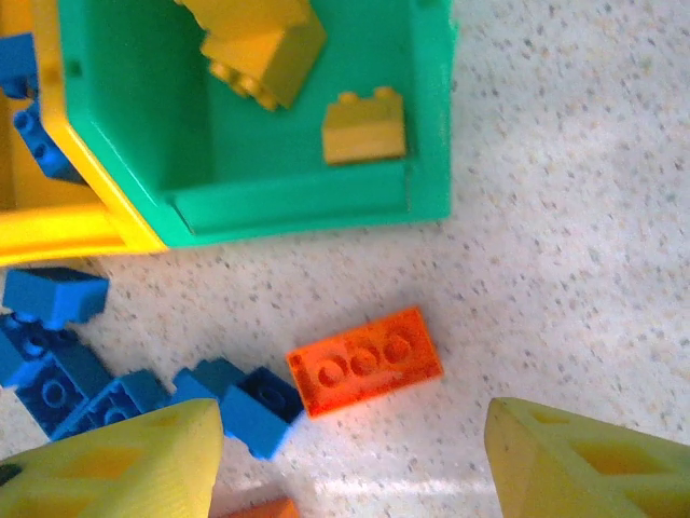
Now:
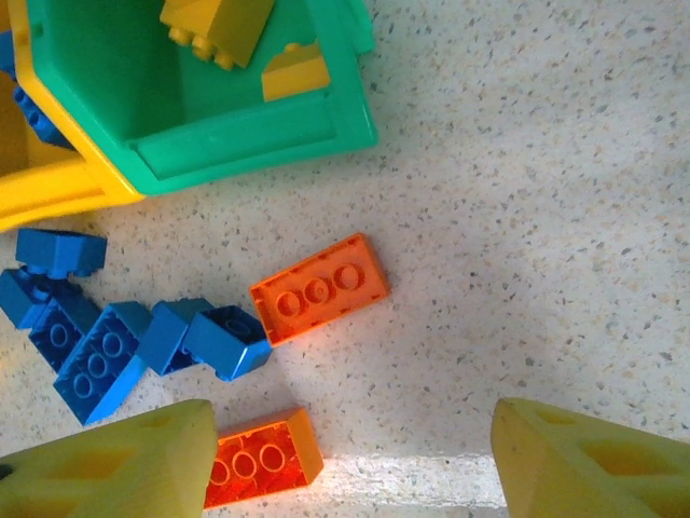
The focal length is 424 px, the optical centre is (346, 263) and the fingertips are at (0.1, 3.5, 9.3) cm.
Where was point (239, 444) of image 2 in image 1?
out of view
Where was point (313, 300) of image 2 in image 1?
[357, 370]
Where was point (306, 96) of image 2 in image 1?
[382, 166]
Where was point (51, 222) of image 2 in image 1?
[46, 262]
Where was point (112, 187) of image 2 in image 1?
[134, 237]
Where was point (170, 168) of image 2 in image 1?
[209, 225]
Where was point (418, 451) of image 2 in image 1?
out of view
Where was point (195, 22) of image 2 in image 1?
[246, 62]
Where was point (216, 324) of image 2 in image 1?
[252, 397]
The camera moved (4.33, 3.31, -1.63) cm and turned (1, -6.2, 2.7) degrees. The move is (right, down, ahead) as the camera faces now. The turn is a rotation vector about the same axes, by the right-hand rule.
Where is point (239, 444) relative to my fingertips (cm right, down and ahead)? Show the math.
Match in image 1: out of view, so can't triangulate
Estimated depth ≈ 20.3 cm
Right of the camera = (x − centre x) × depth / focal length = (239 − 346) × 20.3 / 424 = -5.1 cm
Down from the camera = (y − centre y) × depth / focal length = (444 − 263) × 20.3 / 424 = 8.7 cm
From the fingertips = (right, down, depth) − fingertips = (-5.1, 8.7, 20.3) − (0.1, 3.5, 9.3) = (-5.2, 5.2, 11.0) cm
Between the fingers? no
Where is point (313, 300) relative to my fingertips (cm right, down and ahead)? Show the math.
Match in image 1: (357, 370)
Lens distortion: small
Without the rotation = (357, 370) rotated by (-1, 6.2, -2.7) degrees = (409, 377)
Disparity in x = 409 − 313 = 96 px
Pixels from centre = 409 − 346 = 63 px
Depth = (focal length × move right − pixels from centre × move ahead) / disparity = (424 × 4.33 − 63 × (-1.63)) / 96 = (1835.92 − (-102.69)) / 96 = 1938.61 / 96 = 20.2 cm
Right of the camera = (x − centre x) × depth / focal length = (313 − 346) × 20.2 / 424 = -1.6 cm
Down from the camera = (y − centre y) × depth / focal length = (300 − 263) × 20.2 / 424 = 1.8 cm
From the fingertips = (right, down, depth) − fingertips = (-1.6, 1.8, 20.2) − (0.1, 3.5, 9.3) = (-1.7, -1.7, 10.9) cm
Between the fingers? no
